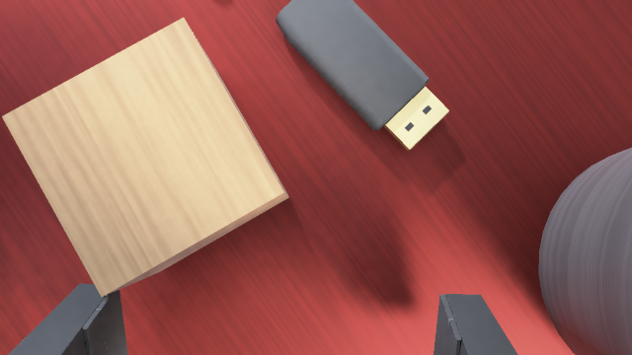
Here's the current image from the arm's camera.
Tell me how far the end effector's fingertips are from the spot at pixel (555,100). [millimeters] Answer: 92 millimeters, roughly.
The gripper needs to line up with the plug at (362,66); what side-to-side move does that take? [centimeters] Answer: About 1.9 centimeters to the right, I think.
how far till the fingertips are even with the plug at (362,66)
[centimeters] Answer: About 3.4 centimeters.
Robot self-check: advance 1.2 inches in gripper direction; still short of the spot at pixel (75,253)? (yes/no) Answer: no
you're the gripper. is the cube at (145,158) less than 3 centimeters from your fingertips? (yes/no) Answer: no
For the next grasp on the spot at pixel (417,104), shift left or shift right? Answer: Hmm, right.
